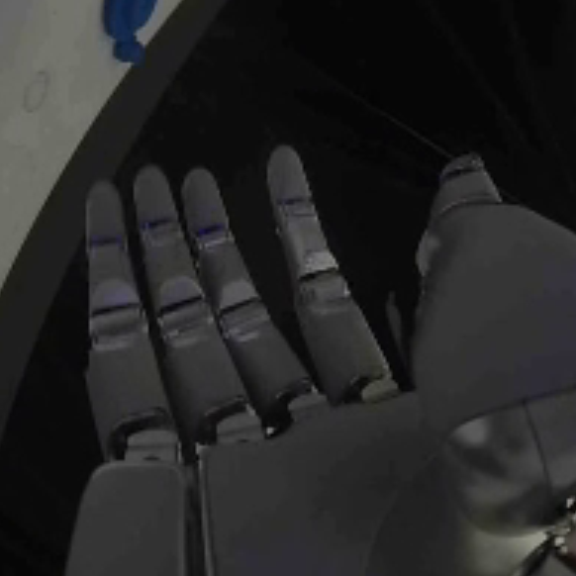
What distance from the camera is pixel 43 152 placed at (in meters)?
0.309

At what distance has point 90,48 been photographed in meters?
0.301

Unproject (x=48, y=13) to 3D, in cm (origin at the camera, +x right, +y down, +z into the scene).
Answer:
(-16.9, -13.0, 22.3)

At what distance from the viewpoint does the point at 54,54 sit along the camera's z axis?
25.6cm

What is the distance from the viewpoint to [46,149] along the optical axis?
313mm

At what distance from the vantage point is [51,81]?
0.884ft

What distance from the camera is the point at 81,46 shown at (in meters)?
0.286

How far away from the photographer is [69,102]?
0.313m

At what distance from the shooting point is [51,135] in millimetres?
311

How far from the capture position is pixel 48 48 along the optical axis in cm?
24.5
